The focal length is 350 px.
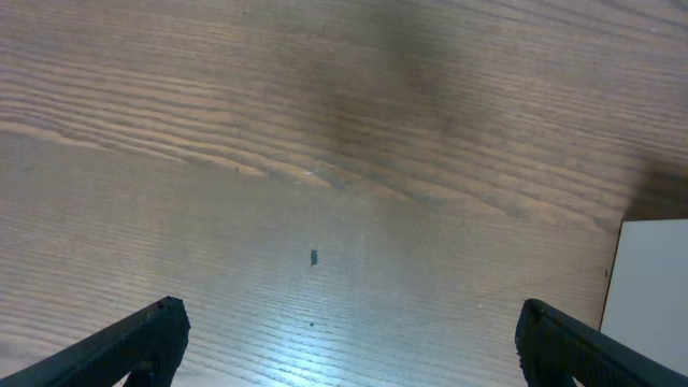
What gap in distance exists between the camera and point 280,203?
12.56 inches

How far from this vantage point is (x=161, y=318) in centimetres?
8.9

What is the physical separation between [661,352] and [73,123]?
20.46 inches

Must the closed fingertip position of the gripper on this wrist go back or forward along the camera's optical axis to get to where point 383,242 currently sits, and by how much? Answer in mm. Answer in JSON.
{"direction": "forward", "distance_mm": 219}

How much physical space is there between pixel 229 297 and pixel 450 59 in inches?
11.86

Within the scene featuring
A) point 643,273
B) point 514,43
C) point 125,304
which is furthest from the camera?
point 514,43

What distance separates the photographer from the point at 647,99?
32.7 cm

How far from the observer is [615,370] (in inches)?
2.41

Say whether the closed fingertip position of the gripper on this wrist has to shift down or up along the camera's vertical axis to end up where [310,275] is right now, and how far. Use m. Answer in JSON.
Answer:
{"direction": "down", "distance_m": 0.039}

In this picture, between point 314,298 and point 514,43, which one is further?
point 514,43

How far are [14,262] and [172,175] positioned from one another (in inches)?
6.36

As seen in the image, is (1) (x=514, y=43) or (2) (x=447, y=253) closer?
(2) (x=447, y=253)

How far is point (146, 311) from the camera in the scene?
8.6 centimetres

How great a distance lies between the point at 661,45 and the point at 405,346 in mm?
373

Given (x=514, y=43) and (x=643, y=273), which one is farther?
(x=514, y=43)

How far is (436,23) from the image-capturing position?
0.34 meters

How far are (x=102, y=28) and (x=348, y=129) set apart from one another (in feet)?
0.87

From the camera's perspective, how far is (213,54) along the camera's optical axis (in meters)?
0.34

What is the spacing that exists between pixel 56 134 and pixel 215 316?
23.1 cm

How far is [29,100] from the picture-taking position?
33.3cm

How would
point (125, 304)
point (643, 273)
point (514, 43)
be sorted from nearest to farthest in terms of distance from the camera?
point (643, 273), point (125, 304), point (514, 43)

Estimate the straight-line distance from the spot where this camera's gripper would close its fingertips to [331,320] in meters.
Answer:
0.23

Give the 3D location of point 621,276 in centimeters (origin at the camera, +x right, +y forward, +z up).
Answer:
(23.5, 29.5, -7.1)

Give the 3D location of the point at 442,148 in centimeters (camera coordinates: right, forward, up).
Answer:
(8.8, 32.4, 4.2)

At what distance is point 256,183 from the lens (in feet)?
1.05

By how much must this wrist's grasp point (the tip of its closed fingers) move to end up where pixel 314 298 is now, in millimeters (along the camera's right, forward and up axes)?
(-28, 214, -58)

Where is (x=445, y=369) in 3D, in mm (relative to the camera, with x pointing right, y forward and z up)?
(85, 301, -152)
